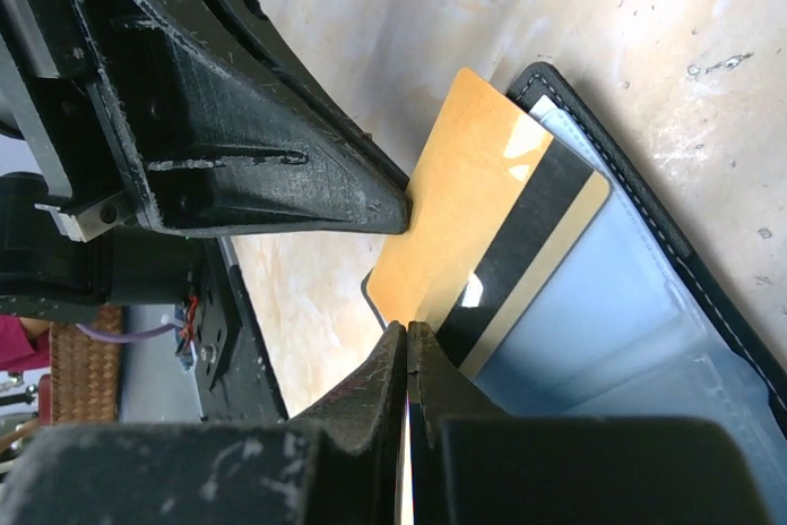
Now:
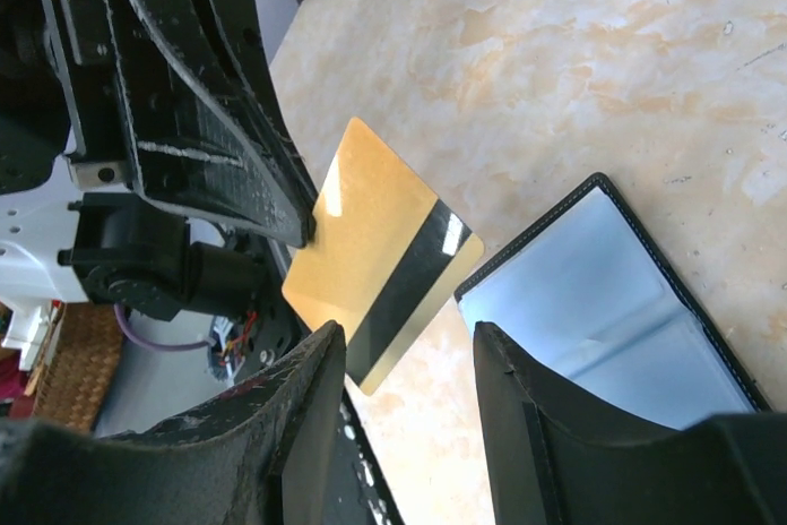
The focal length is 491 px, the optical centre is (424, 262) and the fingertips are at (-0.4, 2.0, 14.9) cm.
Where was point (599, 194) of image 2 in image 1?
[548, 104]
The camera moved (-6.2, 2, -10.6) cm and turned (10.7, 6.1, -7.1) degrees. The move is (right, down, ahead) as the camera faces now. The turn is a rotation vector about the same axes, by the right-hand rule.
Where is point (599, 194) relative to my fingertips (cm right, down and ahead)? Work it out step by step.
In image 1: (548, 104)
Lens distortion: small
With the camera's turn undone = (548, 104) rotated by (-10.7, -6.1, 7.1) degrees = (502, 215)
Shift in x = 502 - 599 = -97 px
Pixels from centre = 502 - 424 = 78 px
Depth = (focal length · move right - pixels from centre · move ahead) / shift = (491 · (-6.2) - 78 · (-10.6)) / (-97) = (-3044.2 - (-826.8)) / (-97) = -2217.4 / (-97) = 22.9 cm
Right of the camera = (x - centre x) · depth / focal length = (599 - 424) · 22.9 / 491 = 8.2 cm
Down from the camera = (y - centre y) · depth / focal length = (194 - 262) · 22.9 / 491 = -3.2 cm
Offset = (right, down, depth) - fingertips = (8.2, -3.2, 22.9) - (-0.4, 2.0, 14.9) = (8.6, -5.2, 8.0) cm
Between the fingers? no
